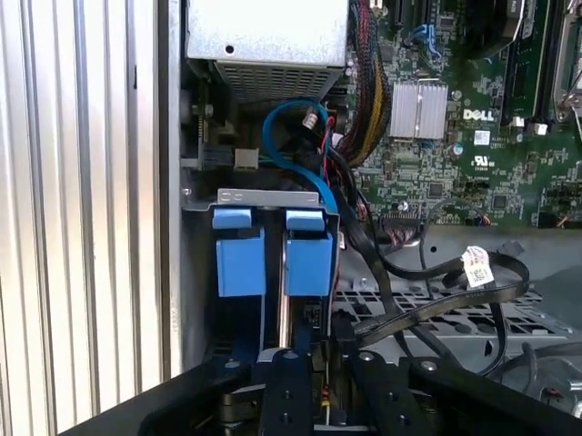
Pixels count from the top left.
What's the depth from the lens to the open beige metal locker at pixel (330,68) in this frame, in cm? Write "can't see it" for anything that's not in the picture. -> can't see it
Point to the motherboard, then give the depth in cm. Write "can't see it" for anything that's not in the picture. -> (473,101), 28.9 centimetres
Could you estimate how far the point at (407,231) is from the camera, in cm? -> 29.9
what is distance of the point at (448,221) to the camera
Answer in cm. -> 30.5
